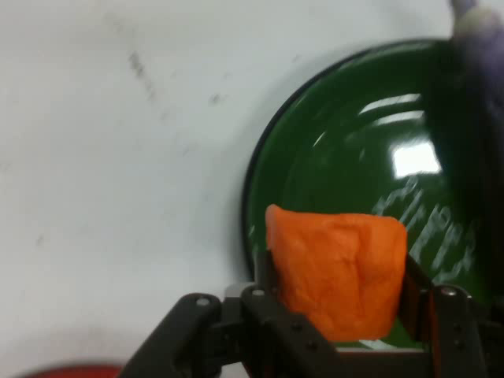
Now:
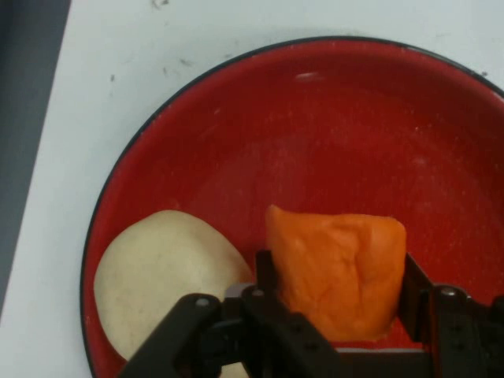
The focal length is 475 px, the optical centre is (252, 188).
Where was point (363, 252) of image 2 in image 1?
moved
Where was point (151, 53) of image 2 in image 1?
out of view
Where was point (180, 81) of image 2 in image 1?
out of view
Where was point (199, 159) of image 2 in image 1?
out of view
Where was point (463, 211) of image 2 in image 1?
out of view
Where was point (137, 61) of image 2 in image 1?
out of view
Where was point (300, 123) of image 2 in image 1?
out of view
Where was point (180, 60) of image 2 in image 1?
out of view
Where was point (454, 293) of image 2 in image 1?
on the gripper
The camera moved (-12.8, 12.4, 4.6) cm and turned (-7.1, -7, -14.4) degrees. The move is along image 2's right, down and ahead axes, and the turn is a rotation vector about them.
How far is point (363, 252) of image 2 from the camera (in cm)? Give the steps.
In image 1: it moved, so can't triangulate
Estimated depth ≈ 15.5 cm
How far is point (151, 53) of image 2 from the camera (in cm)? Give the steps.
In image 1: out of view, so can't triangulate
Estimated depth ≈ 28.5 cm
